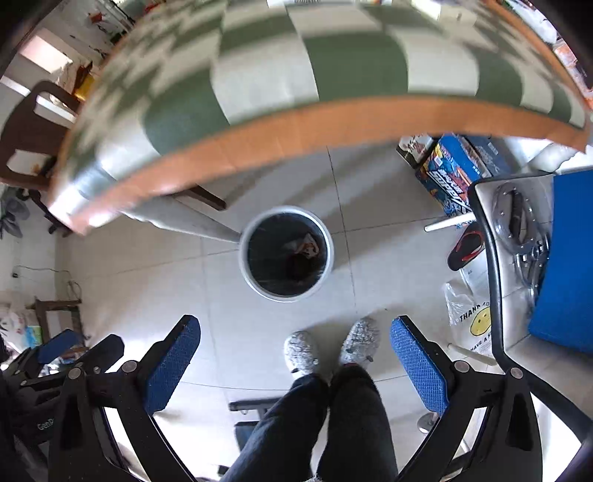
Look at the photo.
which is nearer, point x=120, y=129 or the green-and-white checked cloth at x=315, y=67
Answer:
the green-and-white checked cloth at x=315, y=67
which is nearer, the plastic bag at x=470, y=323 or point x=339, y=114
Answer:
point x=339, y=114
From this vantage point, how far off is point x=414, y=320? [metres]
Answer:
~0.755 m
